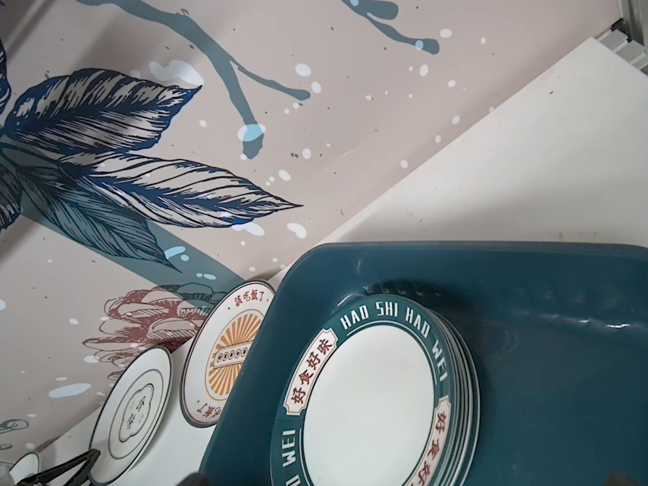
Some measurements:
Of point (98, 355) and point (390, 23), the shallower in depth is point (390, 23).
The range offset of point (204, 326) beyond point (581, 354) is 14 inches.
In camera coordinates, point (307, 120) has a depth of 18 inches.
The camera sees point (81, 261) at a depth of 22 inches.
